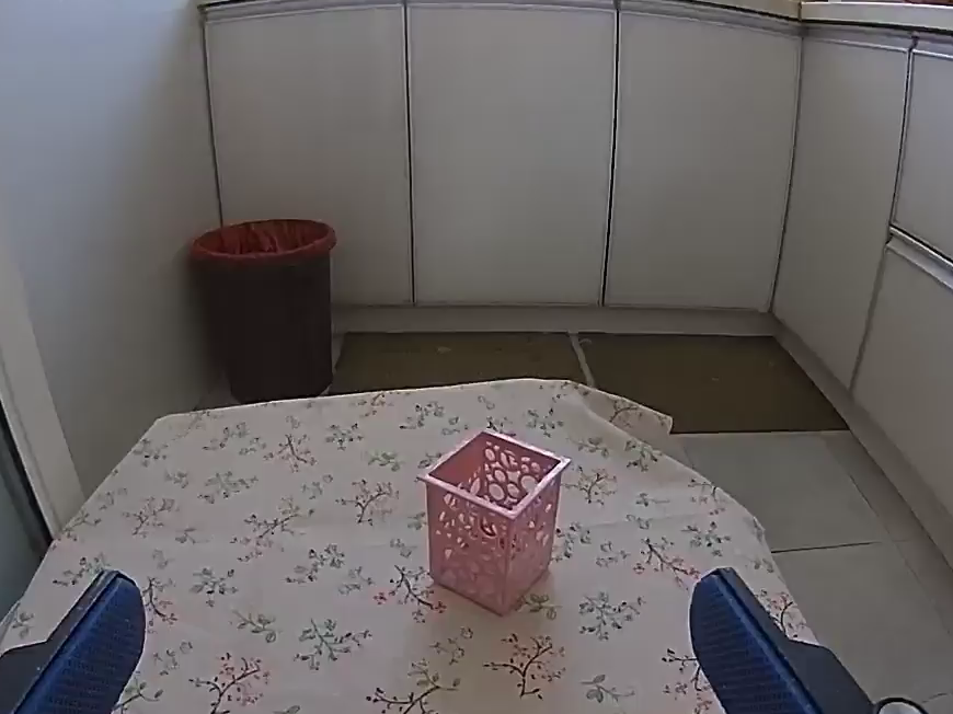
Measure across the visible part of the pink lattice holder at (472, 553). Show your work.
Actual size ≈ 12.4 cm
Edge pixels: (471, 599), (501, 435)
Size in pixels = √((501 - 471)² + (599 - 435)²) = 167 px
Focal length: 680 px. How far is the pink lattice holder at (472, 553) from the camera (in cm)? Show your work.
Distance from the camera = focal length × actual size / size in pixels = 680 × 12.4 / 167 = 50.5 cm
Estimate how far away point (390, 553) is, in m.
0.53
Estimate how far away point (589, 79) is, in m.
1.18
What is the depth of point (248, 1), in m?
1.13
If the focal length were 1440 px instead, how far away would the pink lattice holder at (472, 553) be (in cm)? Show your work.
Distance from the camera = focal length × actual size / size in pixels = 1440 × 12.4 / 167 = 106.9 cm
